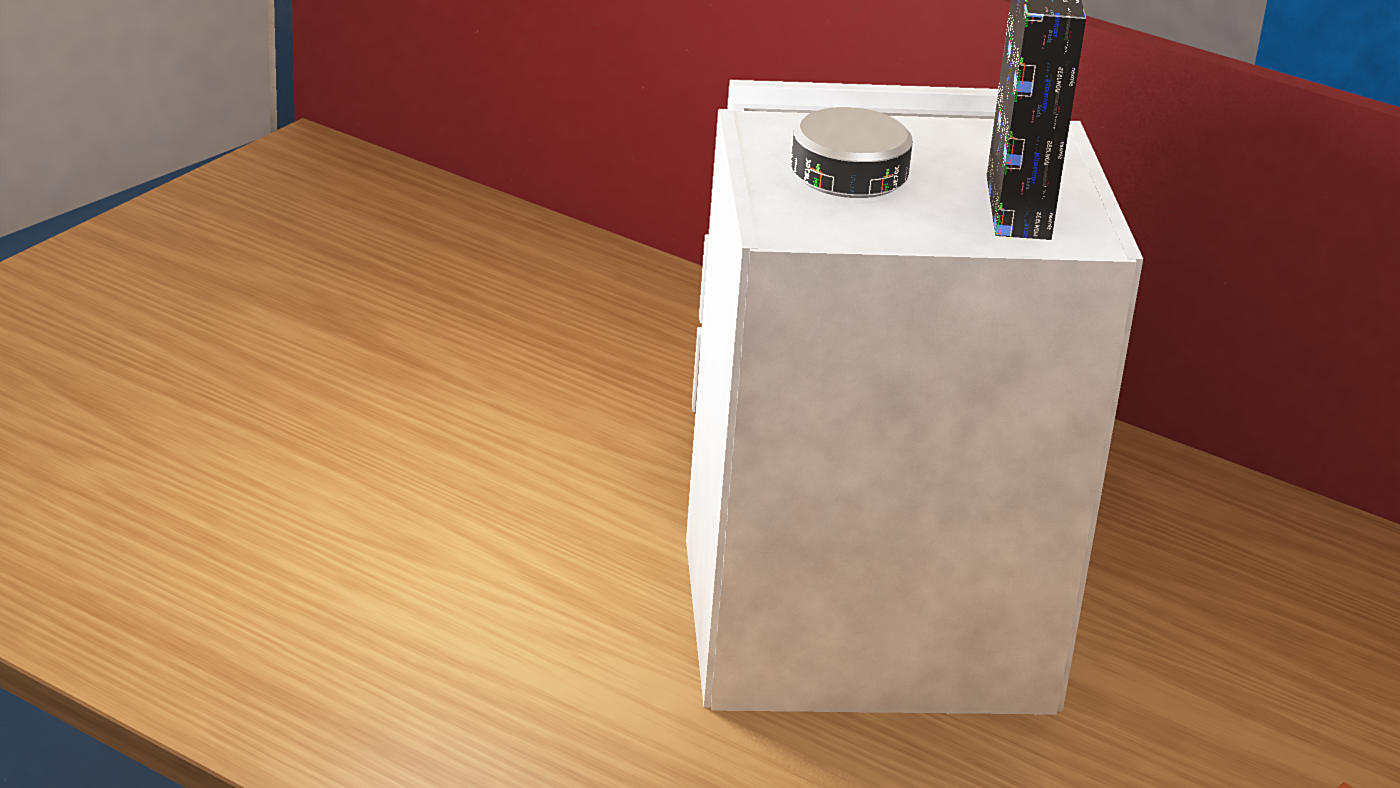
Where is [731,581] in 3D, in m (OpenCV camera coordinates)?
(0.023, 0.137, 1.815)

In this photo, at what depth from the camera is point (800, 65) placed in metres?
2.319

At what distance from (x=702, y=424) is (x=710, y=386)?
67mm

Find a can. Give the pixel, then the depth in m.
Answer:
[851,152], 1.736 m

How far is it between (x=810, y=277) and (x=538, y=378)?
24.92 inches

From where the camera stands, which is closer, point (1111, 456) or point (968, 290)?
point (968, 290)

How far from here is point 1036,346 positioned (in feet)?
5.669

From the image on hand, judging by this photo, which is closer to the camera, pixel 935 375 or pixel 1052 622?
pixel 935 375

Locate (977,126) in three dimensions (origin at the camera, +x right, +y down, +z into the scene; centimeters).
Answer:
(20.9, -20.1, 187.1)

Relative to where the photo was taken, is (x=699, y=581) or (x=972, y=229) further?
(x=699, y=581)

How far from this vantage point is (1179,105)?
2.116 m

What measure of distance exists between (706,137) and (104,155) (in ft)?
7.287

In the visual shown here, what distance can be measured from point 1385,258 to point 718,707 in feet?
2.243

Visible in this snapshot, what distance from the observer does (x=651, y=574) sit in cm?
202.3

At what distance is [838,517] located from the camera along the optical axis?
179.2 centimetres

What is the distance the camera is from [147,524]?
203.7 centimetres

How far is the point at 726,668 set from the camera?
1.856 meters

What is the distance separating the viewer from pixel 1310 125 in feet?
6.745
